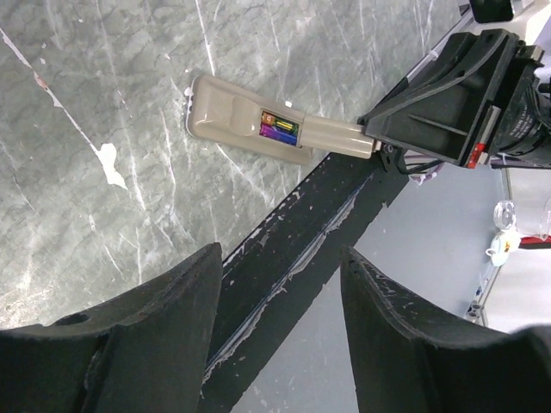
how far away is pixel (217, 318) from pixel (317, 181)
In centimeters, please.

17.4 cm

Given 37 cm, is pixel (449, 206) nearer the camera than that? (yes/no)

no

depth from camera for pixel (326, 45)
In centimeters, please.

39.1 cm

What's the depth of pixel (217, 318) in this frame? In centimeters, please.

33.2 cm

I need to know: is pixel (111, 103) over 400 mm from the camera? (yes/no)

no

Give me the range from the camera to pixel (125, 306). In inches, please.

3.4 in

